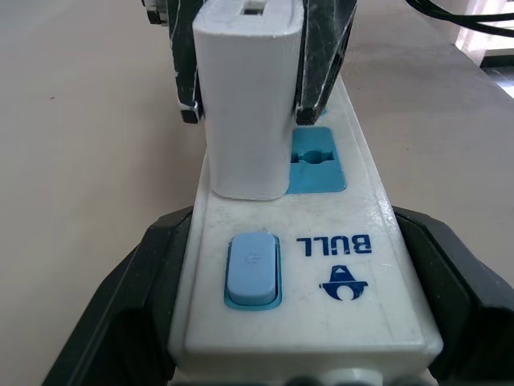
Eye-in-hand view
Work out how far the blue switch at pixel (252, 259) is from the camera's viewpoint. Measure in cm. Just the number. 7.5
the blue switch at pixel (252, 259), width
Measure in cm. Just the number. 1.1
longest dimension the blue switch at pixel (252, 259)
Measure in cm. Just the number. 1.8
